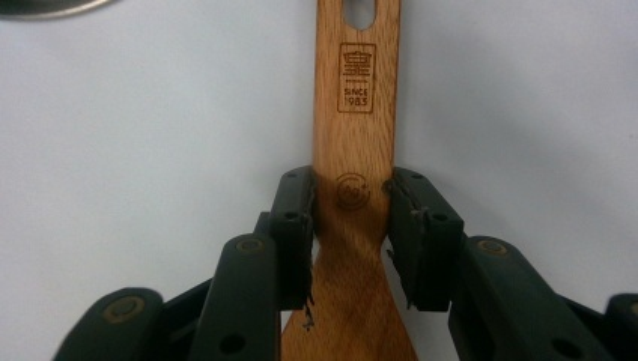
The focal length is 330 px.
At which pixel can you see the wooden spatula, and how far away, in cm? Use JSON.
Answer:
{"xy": [354, 151], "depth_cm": 8.9}

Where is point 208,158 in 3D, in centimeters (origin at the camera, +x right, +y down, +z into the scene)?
(-3.8, -0.8, 11.3)

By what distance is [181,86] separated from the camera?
11.0 centimetres

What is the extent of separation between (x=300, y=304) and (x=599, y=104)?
118mm

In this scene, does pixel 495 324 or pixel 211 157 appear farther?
pixel 211 157

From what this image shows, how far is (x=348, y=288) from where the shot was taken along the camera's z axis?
0.09 meters

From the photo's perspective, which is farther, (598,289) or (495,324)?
(598,289)

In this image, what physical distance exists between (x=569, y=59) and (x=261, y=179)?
111 mm

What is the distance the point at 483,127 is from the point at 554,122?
2.4cm

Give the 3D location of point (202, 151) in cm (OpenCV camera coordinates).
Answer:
(-4.0, -1.0, 11.3)

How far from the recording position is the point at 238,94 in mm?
111

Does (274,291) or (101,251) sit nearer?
(274,291)

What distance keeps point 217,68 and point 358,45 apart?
0.05 m

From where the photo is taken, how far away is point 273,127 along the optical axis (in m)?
0.11

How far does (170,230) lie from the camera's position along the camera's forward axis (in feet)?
0.38

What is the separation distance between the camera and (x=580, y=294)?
0.383 ft

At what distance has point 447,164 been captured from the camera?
11.2 cm

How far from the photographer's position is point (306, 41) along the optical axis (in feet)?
0.35
